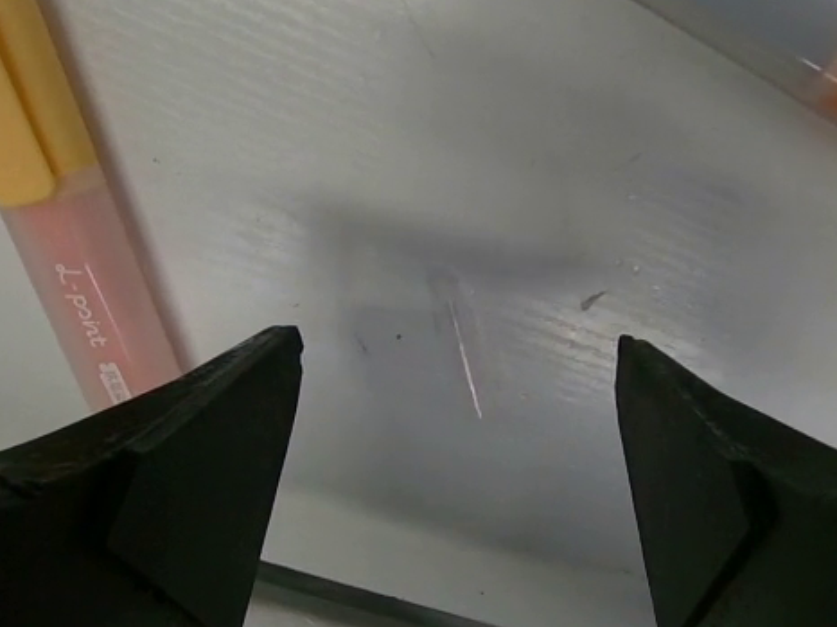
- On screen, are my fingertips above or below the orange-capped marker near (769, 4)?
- The fingertips appear below the orange-capped marker near (769, 4) in the picture.
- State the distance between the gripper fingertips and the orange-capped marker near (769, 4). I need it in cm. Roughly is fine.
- I'd put it at 9cm.
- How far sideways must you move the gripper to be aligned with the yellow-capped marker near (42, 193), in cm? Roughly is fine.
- That's 9cm to the left.
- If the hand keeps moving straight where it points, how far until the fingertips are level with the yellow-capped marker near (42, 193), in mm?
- It's 24mm.
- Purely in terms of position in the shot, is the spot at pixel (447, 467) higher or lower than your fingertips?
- The spot at pixel (447, 467) is lower in the shot.
